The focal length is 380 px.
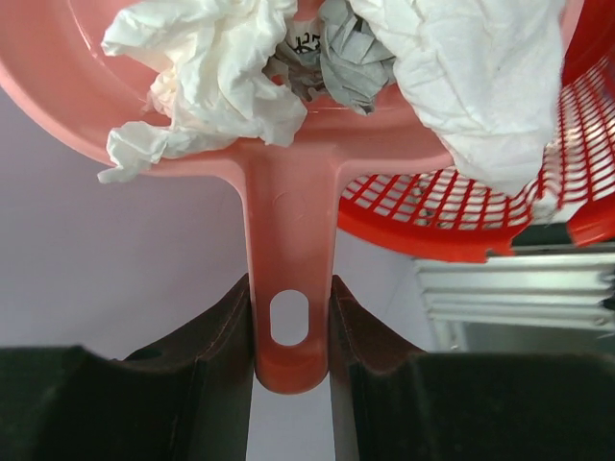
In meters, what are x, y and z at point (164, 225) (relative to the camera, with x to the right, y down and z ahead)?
(-0.071, -0.005, 0.184)

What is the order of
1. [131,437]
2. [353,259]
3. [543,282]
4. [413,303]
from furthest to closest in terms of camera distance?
1. [413,303]
2. [543,282]
3. [353,259]
4. [131,437]

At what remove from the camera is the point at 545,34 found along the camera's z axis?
77 mm

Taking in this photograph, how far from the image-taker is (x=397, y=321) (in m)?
0.410

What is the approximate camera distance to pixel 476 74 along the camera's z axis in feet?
0.255

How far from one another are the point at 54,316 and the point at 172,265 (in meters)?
0.055

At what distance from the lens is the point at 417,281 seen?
47.5cm

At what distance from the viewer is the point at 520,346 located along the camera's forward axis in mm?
444

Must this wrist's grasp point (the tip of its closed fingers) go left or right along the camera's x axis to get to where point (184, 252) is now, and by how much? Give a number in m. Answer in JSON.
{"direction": "left", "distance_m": 0.058}

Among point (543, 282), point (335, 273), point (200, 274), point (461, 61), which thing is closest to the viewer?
point (461, 61)

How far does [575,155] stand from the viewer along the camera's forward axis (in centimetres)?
19.2

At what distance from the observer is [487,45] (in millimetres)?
76

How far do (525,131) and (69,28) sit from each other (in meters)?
0.120

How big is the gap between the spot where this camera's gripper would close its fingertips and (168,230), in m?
0.076

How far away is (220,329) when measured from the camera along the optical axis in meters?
0.089

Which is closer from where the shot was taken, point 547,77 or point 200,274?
point 547,77

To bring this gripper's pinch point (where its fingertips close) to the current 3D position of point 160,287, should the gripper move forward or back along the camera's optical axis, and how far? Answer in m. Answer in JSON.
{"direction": "forward", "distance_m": 0.032}

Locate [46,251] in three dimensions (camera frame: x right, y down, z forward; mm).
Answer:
(-101, 6, 143)

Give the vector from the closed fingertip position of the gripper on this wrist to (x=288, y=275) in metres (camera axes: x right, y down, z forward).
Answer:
(0.000, -0.007, -0.035)

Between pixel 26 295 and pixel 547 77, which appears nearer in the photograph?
pixel 547 77

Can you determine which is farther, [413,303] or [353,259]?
[413,303]

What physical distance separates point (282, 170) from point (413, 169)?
0.115 feet

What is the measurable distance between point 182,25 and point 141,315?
0.134 meters

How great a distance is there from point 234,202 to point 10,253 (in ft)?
0.367

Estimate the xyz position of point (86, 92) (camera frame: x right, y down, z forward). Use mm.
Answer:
(-61, -39, 102)

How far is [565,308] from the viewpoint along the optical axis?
394 millimetres

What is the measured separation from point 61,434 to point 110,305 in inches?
5.62
